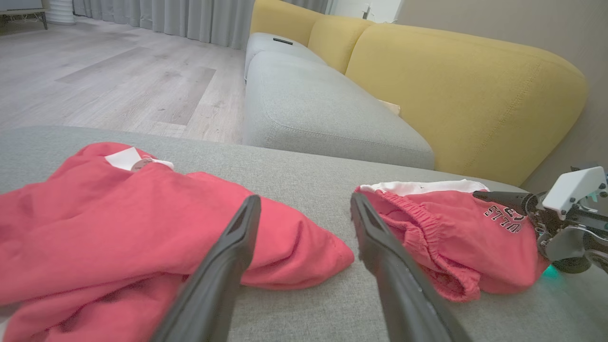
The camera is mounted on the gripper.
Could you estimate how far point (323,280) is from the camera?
17.7 cm
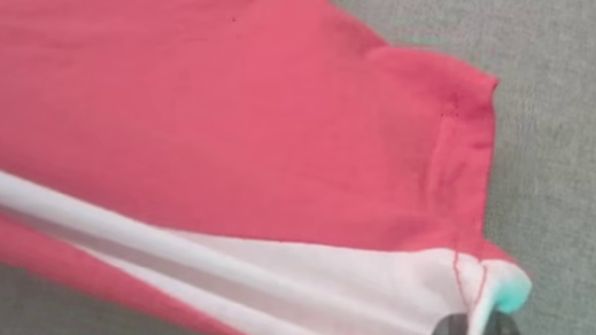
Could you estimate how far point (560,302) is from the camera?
16.0 cm
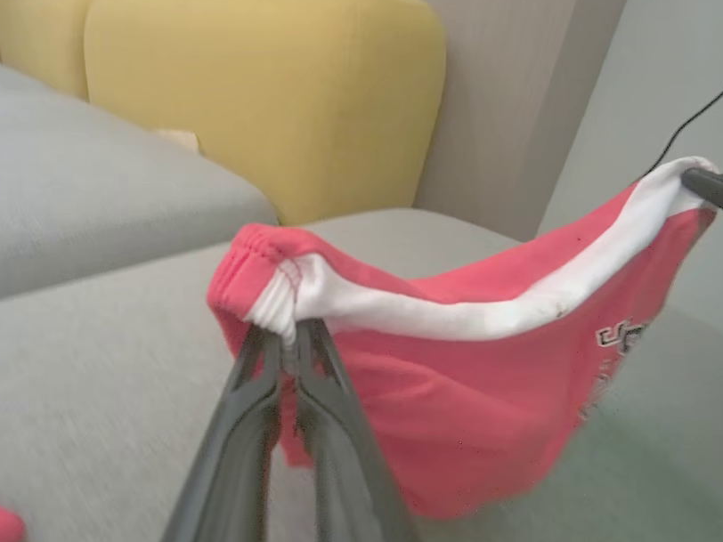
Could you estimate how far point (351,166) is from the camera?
77.0 cm
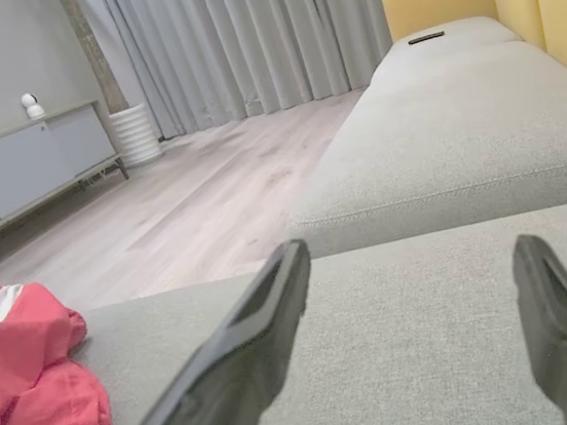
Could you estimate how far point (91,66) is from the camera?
360.5 cm
